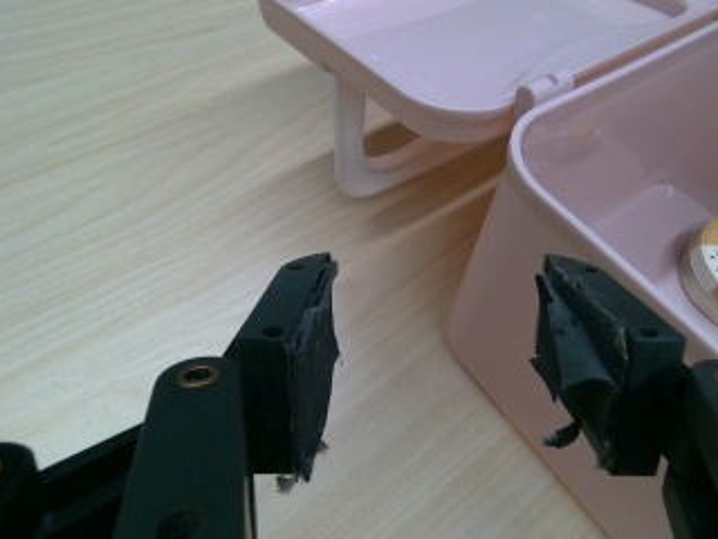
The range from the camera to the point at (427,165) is 28 cm.
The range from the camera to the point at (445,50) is 23 cm.
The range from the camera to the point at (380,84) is 18 cm.
